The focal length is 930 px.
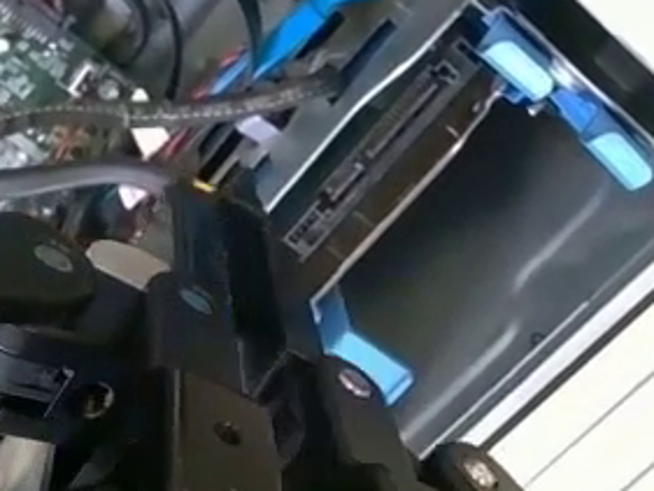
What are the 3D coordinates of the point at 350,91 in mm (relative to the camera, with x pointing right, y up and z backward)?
(5, 35, -217)

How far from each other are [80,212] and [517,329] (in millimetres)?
143

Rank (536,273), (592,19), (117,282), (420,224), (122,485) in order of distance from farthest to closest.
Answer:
(420,224)
(536,273)
(592,19)
(117,282)
(122,485)

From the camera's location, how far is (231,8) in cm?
32.9

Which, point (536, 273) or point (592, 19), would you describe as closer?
point (592, 19)

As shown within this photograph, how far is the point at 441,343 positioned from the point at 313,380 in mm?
140

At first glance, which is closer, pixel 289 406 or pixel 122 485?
pixel 122 485

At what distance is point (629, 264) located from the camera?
0.217 metres

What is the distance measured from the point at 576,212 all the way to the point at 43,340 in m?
0.177

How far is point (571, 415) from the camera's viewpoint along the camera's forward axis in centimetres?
42.7

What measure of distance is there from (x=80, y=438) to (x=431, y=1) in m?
0.132

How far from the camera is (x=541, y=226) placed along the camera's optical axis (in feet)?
0.851

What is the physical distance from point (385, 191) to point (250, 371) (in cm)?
9.3

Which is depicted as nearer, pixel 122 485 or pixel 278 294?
pixel 122 485

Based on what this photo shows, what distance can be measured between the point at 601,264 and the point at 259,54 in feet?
0.335

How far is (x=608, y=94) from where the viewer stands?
8.11 inches

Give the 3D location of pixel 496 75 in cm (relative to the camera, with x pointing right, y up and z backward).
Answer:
(3.5, 3.6, -20.5)

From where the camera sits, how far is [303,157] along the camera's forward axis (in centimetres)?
21.9

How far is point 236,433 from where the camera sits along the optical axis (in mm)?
94

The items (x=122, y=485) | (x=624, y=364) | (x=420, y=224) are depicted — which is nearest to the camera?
(x=122, y=485)

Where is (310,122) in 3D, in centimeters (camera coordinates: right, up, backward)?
(-0.5, 3.0, -23.1)

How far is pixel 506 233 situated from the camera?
0.269 metres

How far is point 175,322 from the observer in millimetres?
115
